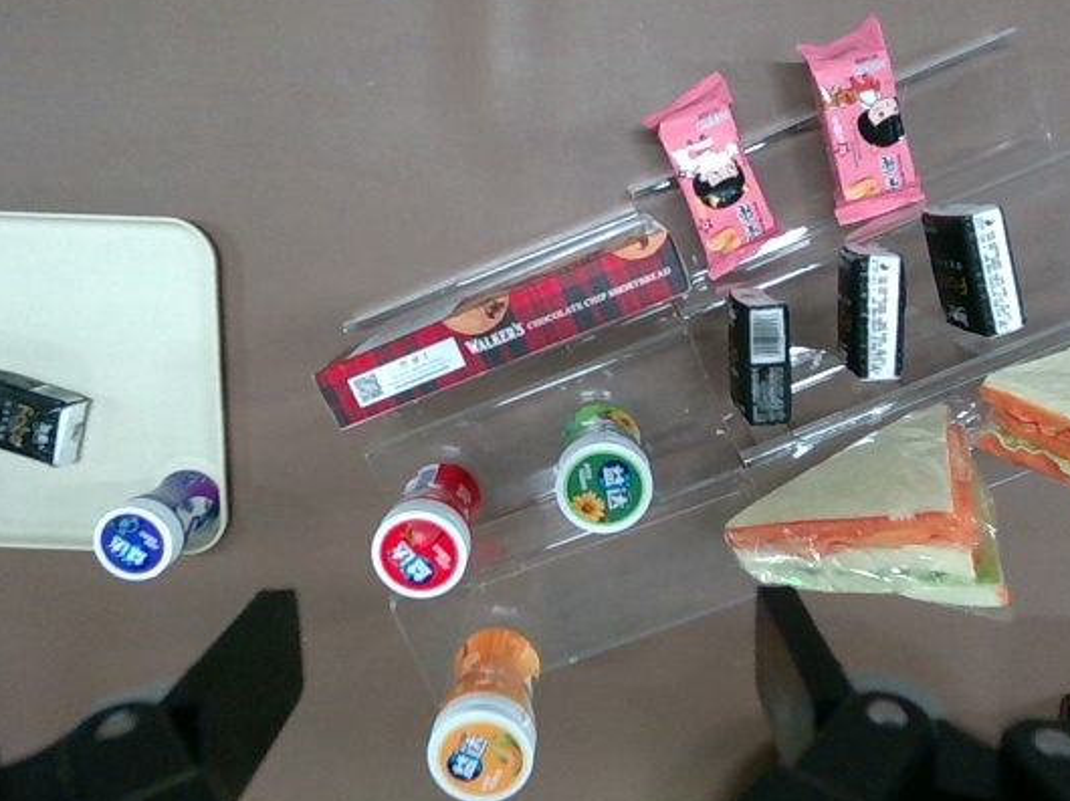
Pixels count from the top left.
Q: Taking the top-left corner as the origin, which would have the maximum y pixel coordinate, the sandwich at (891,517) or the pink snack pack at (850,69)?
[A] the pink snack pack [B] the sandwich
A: [B] the sandwich
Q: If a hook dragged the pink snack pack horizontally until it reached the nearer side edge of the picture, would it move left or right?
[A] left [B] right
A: [B] right
